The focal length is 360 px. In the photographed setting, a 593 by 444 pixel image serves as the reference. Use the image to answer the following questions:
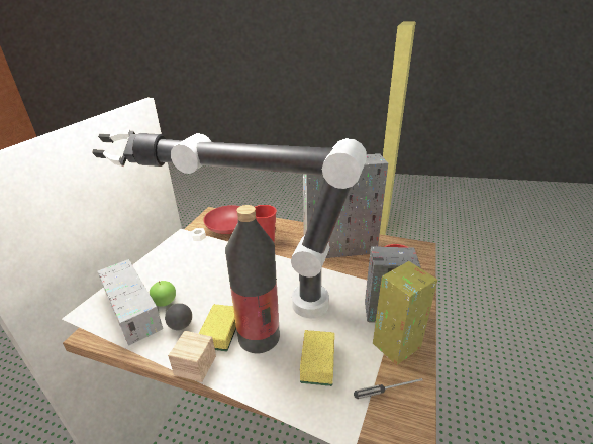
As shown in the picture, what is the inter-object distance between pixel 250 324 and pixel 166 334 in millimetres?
216

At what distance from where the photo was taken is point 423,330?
70.5 centimetres

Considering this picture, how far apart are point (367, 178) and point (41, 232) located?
30.26 inches

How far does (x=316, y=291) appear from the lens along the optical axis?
78.9cm

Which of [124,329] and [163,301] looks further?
[163,301]

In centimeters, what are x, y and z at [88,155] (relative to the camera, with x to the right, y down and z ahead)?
(-52.9, -16.8, 91.1)

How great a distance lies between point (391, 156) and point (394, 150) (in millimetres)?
42

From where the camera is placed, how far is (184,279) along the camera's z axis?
92.6 cm

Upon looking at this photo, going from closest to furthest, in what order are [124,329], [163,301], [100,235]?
1. [124,329]
2. [163,301]
3. [100,235]

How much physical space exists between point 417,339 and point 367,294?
14.2 centimetres

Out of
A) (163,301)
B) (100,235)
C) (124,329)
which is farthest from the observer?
(100,235)

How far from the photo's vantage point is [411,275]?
25.52 inches

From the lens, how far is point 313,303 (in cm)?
79.8

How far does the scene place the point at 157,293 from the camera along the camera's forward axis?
0.814m

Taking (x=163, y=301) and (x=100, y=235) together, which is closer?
(x=163, y=301)

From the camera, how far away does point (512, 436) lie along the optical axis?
1.389 meters

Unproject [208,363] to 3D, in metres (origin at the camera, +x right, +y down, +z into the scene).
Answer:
(-0.168, 0.272, 0.694)

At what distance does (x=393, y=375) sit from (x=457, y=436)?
98.3 centimetres

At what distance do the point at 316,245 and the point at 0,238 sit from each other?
2.135ft

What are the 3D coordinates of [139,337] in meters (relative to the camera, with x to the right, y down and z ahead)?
(-0.328, 0.242, 0.759)

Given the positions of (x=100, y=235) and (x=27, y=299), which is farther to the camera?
(x=100, y=235)

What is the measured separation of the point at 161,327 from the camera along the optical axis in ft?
2.565

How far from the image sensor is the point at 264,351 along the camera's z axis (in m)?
0.731
